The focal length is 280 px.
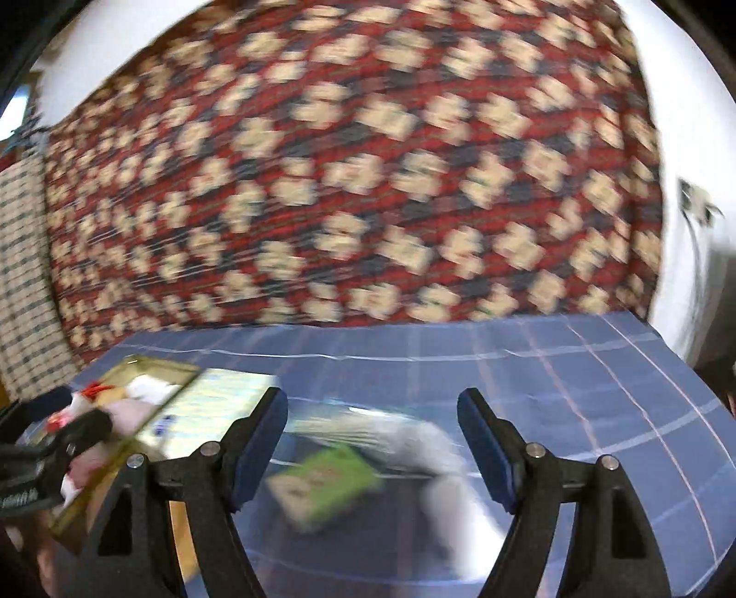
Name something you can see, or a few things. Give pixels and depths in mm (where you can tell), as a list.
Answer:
- tray [152, 366]: 328 mm
- green label [331, 483]: 170 mm
- white wall [690, 276]
- clear plastic bag [396, 433]
- blue checked cloth [575, 382]: 264 mm

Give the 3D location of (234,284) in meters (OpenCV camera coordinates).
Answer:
(-0.244, -0.058, 0.460)

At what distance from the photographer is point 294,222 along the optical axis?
0.405m

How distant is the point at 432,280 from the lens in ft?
1.442

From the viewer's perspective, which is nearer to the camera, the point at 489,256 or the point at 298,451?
the point at 298,451

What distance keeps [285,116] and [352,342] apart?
361 mm

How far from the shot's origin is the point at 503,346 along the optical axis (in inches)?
14.31

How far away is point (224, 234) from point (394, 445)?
41.5cm

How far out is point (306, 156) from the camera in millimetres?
358

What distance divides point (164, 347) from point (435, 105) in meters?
0.655

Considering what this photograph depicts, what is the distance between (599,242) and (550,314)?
0.163 metres

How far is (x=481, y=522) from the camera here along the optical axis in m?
0.127

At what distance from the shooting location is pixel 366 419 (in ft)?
0.736

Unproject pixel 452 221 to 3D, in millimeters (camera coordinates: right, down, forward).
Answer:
(122, -143, 396)

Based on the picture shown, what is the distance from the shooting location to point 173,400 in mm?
224

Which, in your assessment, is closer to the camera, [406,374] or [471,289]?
[406,374]

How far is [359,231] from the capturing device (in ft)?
1.343

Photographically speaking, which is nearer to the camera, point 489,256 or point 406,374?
point 406,374
